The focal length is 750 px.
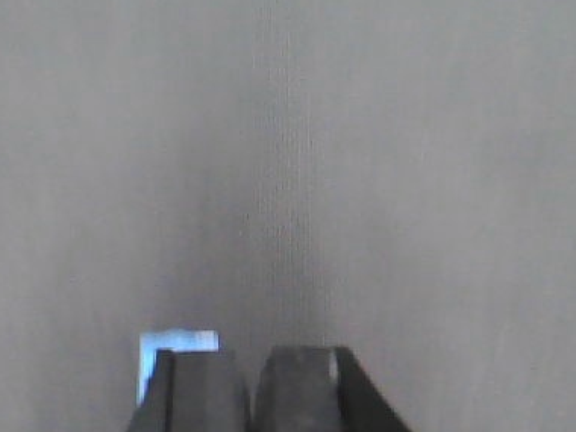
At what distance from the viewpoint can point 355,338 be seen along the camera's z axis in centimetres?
33.3

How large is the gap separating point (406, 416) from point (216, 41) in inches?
7.90

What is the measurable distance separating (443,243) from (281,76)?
0.372 feet

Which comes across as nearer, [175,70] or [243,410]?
[243,410]

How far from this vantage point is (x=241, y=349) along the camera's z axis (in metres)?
0.326

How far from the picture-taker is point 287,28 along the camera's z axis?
383mm

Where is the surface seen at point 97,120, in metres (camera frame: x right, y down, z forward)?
(-0.092, -0.046, 0.356)

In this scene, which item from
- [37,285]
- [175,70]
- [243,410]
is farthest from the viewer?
[175,70]

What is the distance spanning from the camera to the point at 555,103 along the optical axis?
383mm

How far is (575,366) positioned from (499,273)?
0.164 feet

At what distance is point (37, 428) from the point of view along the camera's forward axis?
1.011 ft

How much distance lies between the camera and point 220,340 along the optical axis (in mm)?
327

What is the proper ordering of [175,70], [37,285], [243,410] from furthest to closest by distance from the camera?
[175,70] → [37,285] → [243,410]

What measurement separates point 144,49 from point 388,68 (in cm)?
12.3

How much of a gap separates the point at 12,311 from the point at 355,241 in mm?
156

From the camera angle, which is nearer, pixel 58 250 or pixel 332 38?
pixel 58 250

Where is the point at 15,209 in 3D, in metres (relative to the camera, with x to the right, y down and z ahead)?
(-0.125, -0.003, 0.339)

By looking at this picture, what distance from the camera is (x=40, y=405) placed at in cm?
31.1

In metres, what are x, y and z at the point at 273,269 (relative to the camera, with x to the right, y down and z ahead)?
(-0.007, 0.024, 0.340)

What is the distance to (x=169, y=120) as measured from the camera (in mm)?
360

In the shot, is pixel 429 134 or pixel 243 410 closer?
pixel 243 410

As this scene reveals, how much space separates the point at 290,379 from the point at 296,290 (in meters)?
0.233

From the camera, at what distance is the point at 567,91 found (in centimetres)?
38.6
